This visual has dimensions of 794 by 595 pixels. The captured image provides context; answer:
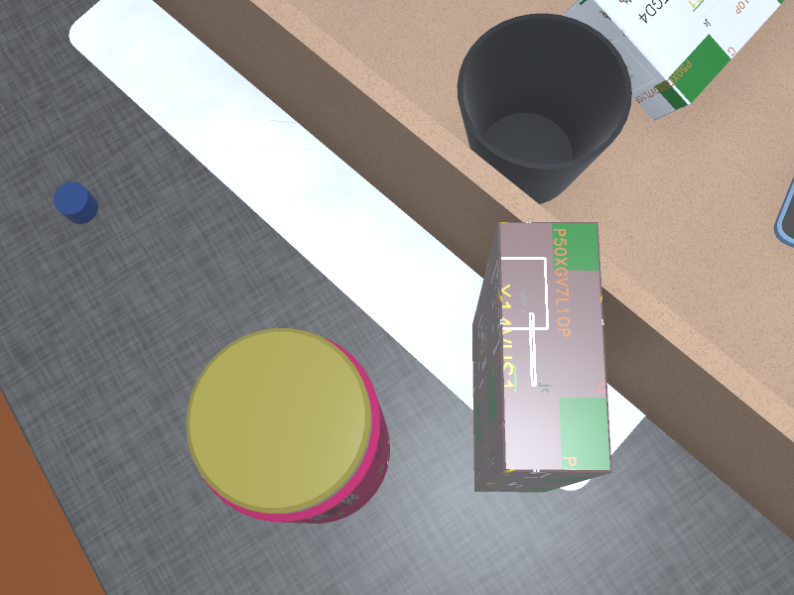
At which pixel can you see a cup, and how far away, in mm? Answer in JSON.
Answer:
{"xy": [543, 100], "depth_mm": 506}

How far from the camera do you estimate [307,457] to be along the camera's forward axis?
0.332 metres

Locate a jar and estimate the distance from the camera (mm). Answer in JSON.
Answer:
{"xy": [288, 428], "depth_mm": 335}

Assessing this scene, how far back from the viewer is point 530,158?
0.511m

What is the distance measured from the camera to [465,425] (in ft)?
1.563

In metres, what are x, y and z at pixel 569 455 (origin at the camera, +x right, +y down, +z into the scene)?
(0.061, 0.056, 0.299)

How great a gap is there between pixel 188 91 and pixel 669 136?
0.303m

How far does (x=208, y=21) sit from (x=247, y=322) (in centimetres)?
18.0

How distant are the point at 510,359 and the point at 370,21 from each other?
31.6cm

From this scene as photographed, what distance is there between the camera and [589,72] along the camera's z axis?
0.465m

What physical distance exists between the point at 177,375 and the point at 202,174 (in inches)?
5.00

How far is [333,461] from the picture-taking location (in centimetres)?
33.2

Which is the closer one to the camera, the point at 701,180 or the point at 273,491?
the point at 273,491

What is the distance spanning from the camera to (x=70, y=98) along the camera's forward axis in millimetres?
539

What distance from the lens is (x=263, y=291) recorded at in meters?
0.501

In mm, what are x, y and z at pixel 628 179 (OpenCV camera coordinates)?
(141, -71, 510)

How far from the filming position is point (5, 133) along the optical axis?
0.534m

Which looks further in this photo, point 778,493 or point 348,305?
point 348,305
